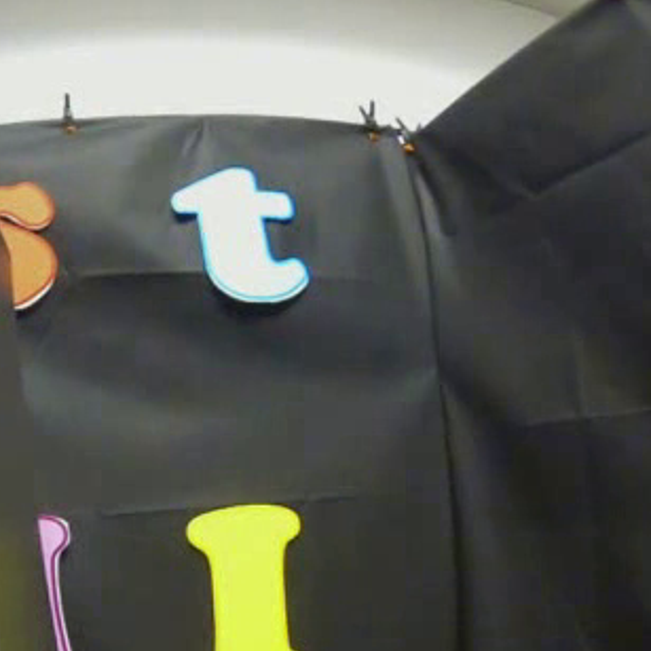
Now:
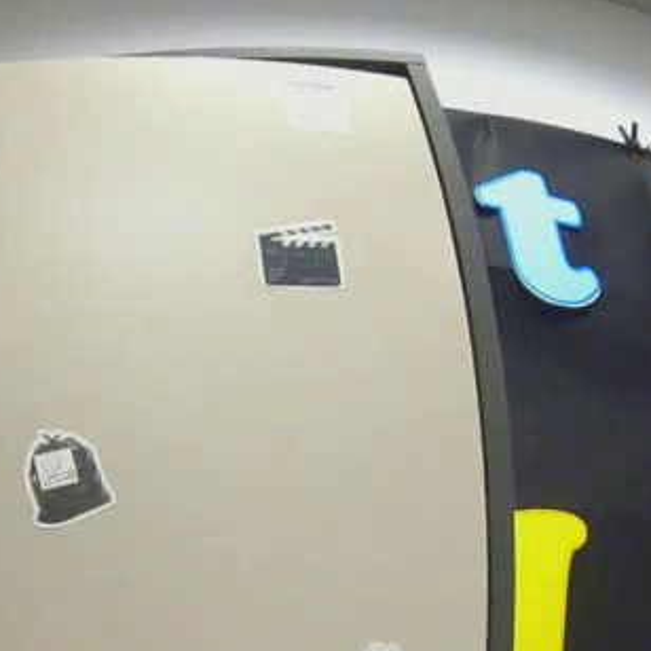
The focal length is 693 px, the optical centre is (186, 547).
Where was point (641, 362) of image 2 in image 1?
[361, 345]
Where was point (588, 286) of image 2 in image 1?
[294, 277]
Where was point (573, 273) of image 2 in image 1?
[277, 266]
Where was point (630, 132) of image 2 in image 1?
[369, 110]
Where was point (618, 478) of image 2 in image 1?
[337, 465]
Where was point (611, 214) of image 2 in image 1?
[335, 199]
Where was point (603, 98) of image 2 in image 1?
[355, 77]
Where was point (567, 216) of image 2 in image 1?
[276, 209]
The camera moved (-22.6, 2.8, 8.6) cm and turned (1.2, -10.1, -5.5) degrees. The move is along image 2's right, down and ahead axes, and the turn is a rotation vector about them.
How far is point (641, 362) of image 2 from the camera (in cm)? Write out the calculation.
In image 1: (361, 345)
Lens distortion: too large to triangulate
Depth by eye: about 86.3 cm
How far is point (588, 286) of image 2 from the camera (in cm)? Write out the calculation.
In image 1: (294, 277)
Lens distortion: too large to triangulate
Depth by eye: about 85.3 cm
